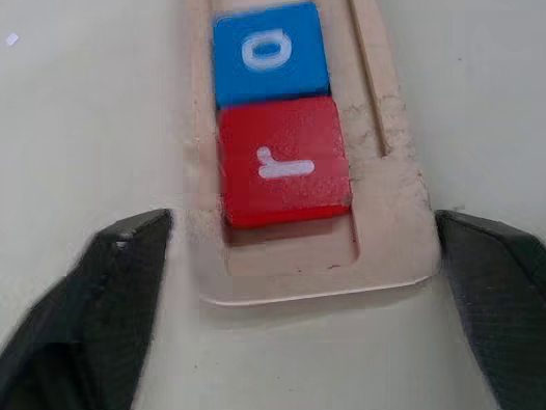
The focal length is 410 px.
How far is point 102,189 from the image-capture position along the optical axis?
0.355ft

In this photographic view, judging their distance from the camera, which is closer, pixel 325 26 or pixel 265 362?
pixel 265 362

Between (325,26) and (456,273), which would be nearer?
(456,273)

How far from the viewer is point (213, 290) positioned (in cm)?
9.5

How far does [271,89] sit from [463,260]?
0.060m

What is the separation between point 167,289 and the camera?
100 mm

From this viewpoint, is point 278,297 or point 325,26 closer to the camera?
point 278,297

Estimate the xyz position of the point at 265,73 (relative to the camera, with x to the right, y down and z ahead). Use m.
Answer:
(-0.002, -0.034, 0.105)

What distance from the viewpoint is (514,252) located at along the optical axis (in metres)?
0.074

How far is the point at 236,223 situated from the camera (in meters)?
0.096

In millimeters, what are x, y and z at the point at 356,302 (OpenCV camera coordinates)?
(18, 22, 92)

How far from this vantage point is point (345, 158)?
0.311 ft

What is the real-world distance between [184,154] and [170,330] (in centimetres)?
4.4

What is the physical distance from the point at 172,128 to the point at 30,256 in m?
0.050

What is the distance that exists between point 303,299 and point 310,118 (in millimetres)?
43

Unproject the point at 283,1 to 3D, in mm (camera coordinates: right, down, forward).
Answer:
(3, -61, 122)

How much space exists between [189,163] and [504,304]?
0.076 meters

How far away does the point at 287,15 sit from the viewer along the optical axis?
0.362 ft

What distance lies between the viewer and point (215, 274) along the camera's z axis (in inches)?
3.77

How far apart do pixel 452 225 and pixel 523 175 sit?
2.1cm

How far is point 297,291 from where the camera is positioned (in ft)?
0.306
